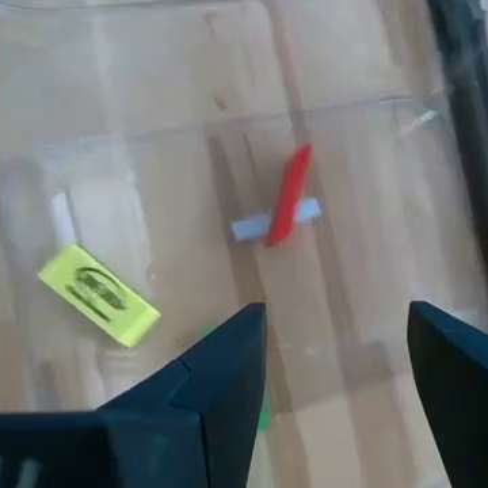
**Suppose the red eraser located at (292, 197) and the yellow eraser located at (99, 294) trade spots. Would the red eraser located at (292, 197) then be the one farther right in the image?
A) no B) yes**
A)

**Would telling the robot to swing its gripper rightward in the camera frame send it toward it or away from it, with respect to the yellow eraser located at (99, 294)?
A) toward it B) away from it**
B)

